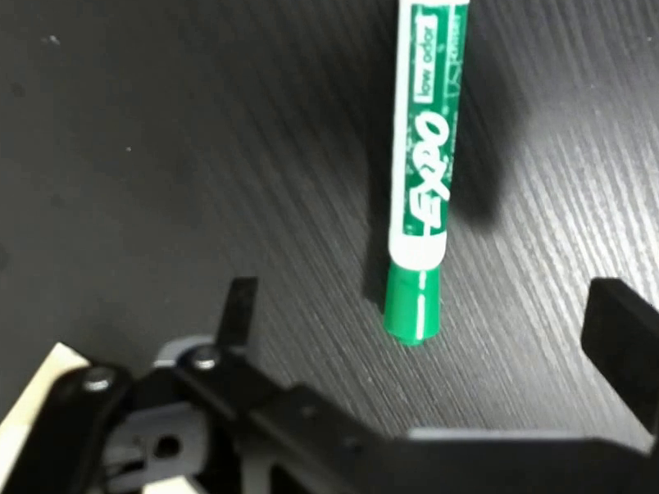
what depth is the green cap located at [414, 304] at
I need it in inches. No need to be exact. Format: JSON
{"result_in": 7}
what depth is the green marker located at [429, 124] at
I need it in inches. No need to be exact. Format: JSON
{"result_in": 6}
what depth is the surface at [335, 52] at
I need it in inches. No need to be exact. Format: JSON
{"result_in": 7}
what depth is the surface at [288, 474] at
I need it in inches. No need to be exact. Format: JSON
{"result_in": 4}
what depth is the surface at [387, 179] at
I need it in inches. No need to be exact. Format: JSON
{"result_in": 7}
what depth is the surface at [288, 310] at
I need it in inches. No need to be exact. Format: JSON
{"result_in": 8}
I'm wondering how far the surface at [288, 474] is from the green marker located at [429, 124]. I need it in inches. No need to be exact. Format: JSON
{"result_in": 4}
